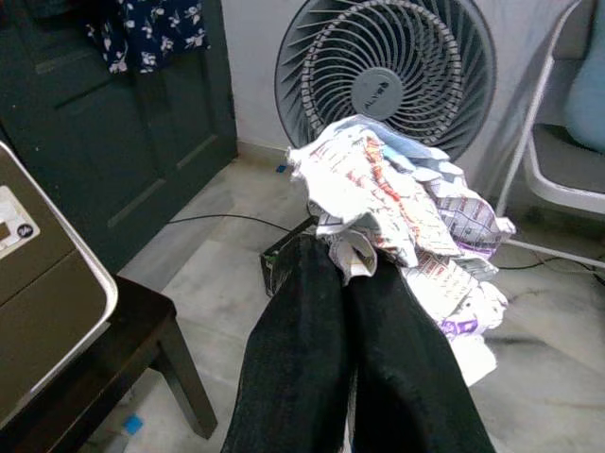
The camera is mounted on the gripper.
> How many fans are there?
There is one fan.
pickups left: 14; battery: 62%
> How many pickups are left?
14 pickups
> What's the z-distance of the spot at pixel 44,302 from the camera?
35.3 centimeters
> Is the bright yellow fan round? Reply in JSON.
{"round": true, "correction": "the fan is grey, not bright yellow"}
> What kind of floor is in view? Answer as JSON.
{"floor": "pale, smooth, marble-like"}
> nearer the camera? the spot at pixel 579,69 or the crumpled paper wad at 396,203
The crumpled paper wad at 396,203
